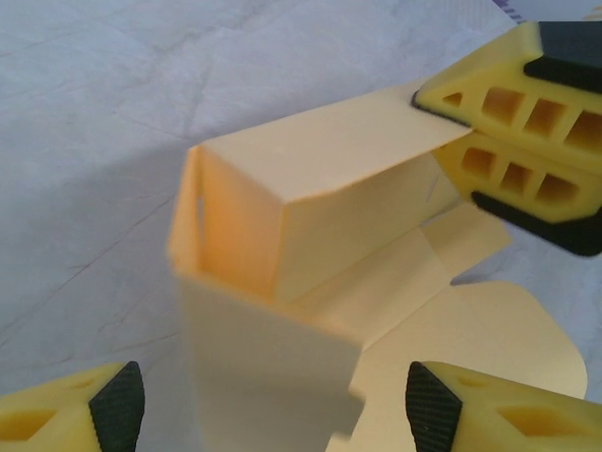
Measured sideways from the fingers, the position of the box at pixel x=286, y=190 is 0.003 m right.
In the tool frame, the up-or-down offset from the tool line to the box at pixel x=286, y=190 is 0.040 m up.
The forward distance from the fingertips along the gripper's pointing direction to the box at pixel x=286, y=190 is 0.021 m.
